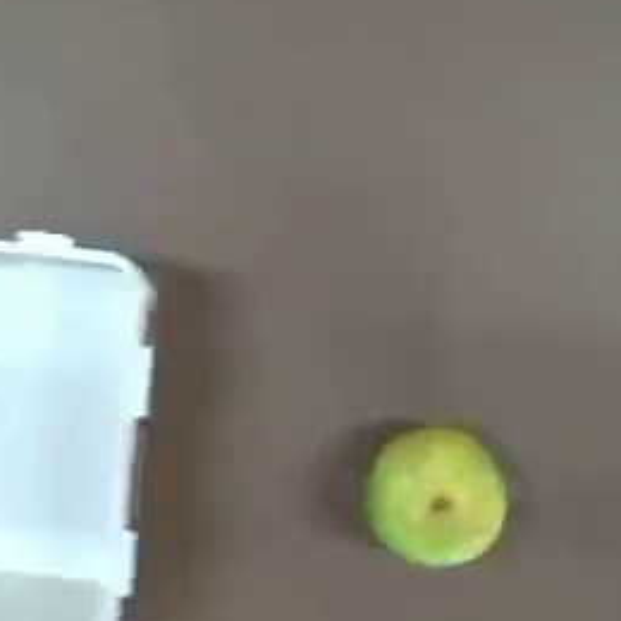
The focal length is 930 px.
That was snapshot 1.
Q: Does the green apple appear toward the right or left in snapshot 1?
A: Right.
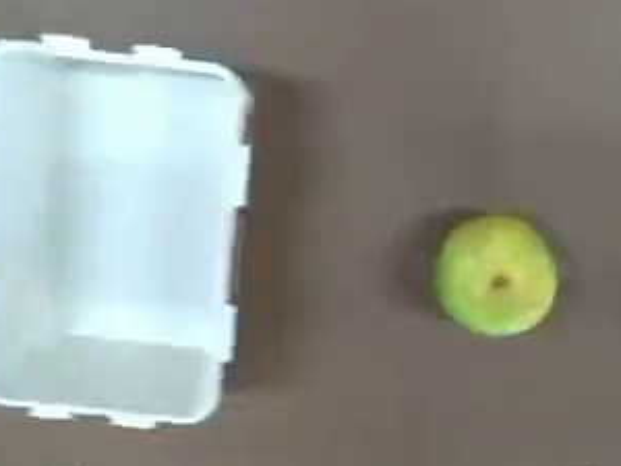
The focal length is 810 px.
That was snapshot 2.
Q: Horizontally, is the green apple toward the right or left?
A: Right.
